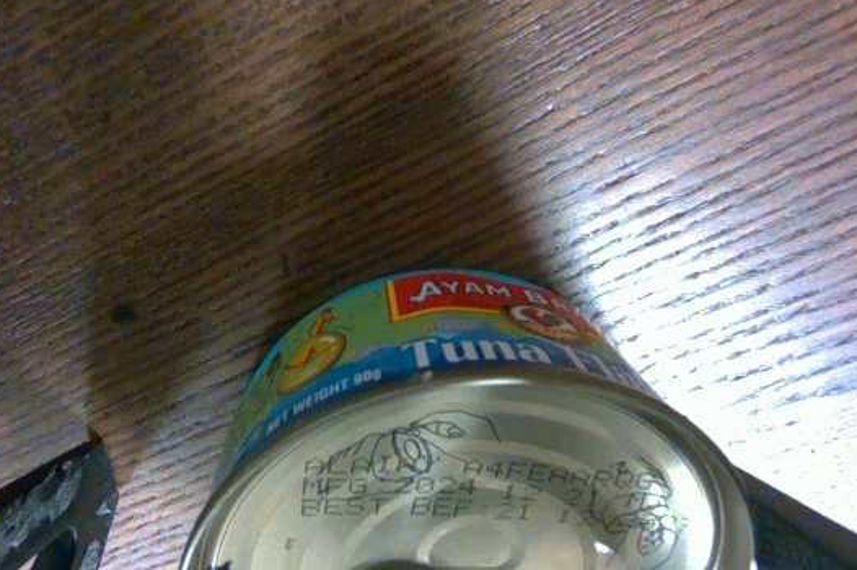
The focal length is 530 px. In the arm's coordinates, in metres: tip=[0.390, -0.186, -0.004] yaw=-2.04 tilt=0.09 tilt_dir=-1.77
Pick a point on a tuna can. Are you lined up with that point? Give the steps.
Tuna can: at (457, 440)
Going straight down, the gripper lands at: (385, 444)
Gap right in the picture: about 0.006 m
Gap up in the picture: about 0.029 m
Picture right, in the arm's axes = (cos(yaw), sin(yaw)) = (cos(-2.04), sin(-2.04)) = (-0.452, -0.892)
Picture up, in the arm's axes = (-sin(yaw), cos(yaw)) = (0.892, -0.452)
Move = gap right * picture right + gap up * picture up = 0.006 * (-0.452, -0.892) + 0.029 * (0.892, -0.452) = (0.023, -0.018) m
Goal = tip + move = (0.390, -0.186) + (0.023, -0.018) = (0.413, -0.204) m
Distance to move = sqrt(0.023^2 + (-0.018)^2) = 0.029 m
Lined up (within 0.02 m)? 0.029 >= 0.02, so no
